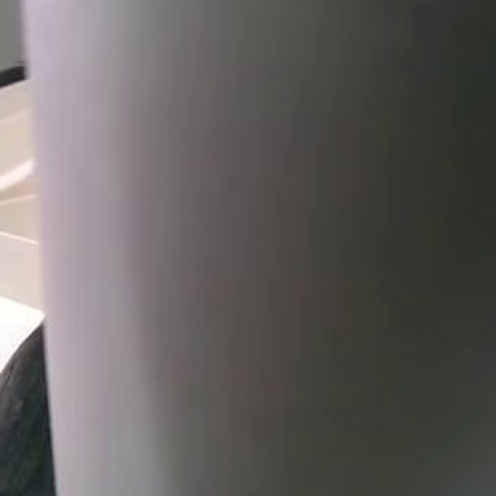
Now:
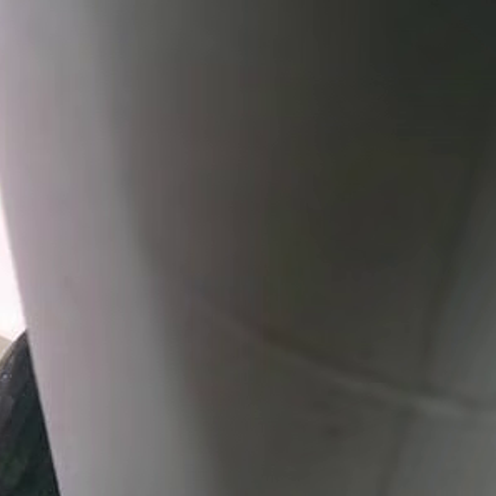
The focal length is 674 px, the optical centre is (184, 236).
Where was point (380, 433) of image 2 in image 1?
out of view
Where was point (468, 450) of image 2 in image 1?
out of view
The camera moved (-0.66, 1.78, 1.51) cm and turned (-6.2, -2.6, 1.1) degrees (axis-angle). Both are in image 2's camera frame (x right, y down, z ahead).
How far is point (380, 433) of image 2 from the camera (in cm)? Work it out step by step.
Match in image 1: out of view, so can't triangulate
Depth by eye ≈ 5.3 cm
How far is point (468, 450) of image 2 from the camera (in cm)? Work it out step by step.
Match in image 1: out of view, so can't triangulate
Depth by eye ≈ 5.5 cm
